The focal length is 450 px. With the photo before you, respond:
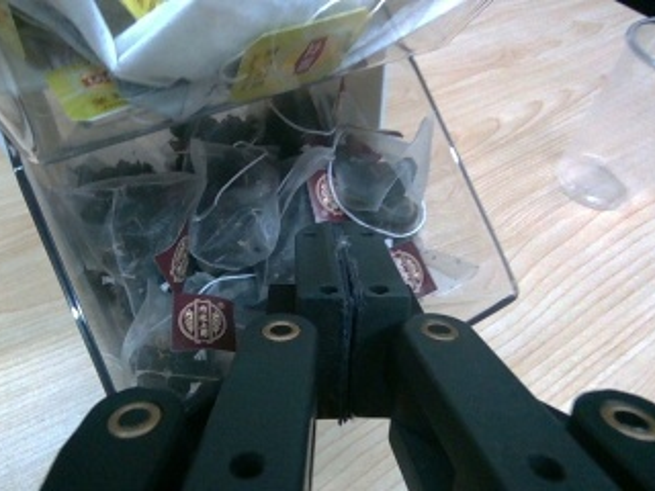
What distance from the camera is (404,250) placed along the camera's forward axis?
0.162m

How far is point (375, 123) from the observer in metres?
0.170

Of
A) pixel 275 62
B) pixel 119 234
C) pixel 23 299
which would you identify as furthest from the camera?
pixel 23 299

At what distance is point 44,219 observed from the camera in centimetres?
11.0

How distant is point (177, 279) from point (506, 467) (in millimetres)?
114

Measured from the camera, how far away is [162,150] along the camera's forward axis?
0.156 m

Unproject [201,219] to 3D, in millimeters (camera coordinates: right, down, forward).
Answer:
(-42, -9, 146)

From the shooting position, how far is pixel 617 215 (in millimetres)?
298

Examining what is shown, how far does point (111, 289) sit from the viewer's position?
13.8 centimetres

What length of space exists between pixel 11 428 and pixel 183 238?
12.2cm

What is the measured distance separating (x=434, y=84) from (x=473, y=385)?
1.125ft

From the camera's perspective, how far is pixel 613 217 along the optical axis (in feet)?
0.973

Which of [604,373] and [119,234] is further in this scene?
[604,373]

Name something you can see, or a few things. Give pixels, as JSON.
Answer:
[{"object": "clear dispenser box", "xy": [473, 246]}]

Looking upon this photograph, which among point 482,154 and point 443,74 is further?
point 443,74

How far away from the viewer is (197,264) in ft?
0.479

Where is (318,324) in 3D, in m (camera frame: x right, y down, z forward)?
(-0.002, 0.015, 0.082)

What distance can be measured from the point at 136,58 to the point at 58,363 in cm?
17.4
